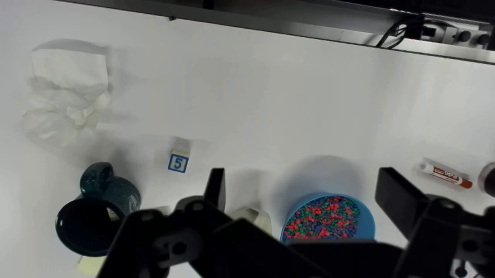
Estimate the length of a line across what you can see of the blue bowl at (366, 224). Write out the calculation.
Real span ≈ 15.6 cm
Edges: (287, 217), (372, 215)
Apparent span = √((372 - 287)² + (217 - 215)²) = 85 px
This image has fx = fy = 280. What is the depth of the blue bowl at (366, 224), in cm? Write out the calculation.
Distance from the camera = focal length × real span / apparent span = 280 × 15.6 / 85 = 51.4 cm
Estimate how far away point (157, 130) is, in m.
0.49
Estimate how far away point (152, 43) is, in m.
0.45
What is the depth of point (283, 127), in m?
0.51
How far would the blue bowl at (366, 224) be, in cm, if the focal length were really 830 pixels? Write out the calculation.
Distance from the camera = focal length × real span / apparent span = 830 × 15.6 / 85 = 152.3 cm
